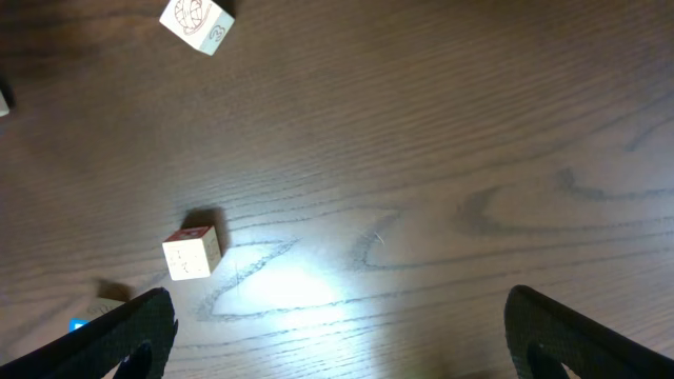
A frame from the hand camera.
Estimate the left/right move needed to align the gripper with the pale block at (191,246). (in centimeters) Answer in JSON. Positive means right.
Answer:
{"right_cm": -10.3}
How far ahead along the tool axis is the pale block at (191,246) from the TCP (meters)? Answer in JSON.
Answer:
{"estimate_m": 0.132}
